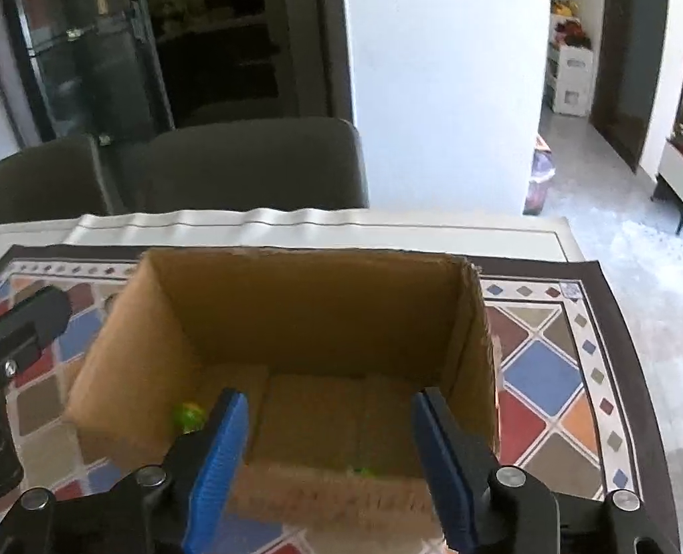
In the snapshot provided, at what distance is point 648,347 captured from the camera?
1.20 meters

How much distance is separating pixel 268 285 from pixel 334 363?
0.10 m

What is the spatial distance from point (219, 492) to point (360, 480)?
0.09 metres

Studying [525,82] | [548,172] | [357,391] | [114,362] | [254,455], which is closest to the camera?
[114,362]

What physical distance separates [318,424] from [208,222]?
1.229 feet

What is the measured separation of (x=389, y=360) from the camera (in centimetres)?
33.2

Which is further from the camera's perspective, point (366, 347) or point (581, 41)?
point (581, 41)

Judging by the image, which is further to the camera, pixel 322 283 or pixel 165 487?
pixel 322 283

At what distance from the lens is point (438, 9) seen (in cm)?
96.4

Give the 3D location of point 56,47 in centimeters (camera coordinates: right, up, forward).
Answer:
(-118.4, 97.9, 122.2)

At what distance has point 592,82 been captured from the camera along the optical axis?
101.77 inches

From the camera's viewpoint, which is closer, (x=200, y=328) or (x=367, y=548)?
(x=367, y=548)

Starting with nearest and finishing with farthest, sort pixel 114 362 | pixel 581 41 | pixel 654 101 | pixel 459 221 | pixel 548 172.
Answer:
pixel 114 362 < pixel 459 221 < pixel 548 172 < pixel 654 101 < pixel 581 41

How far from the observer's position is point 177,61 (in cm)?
286.9

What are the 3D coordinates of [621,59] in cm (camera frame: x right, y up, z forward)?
(215.8, 168.2, 229.4)

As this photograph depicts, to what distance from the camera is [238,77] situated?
2.97 m

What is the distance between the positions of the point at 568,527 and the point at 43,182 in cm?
100.5

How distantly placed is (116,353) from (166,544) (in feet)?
0.71

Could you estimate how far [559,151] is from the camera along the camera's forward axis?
2338 mm

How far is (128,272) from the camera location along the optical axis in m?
0.52

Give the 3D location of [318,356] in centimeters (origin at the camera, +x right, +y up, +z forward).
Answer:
(-1.9, -6.7, 34.2)

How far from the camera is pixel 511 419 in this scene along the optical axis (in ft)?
1.06

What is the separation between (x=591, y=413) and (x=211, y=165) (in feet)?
1.99
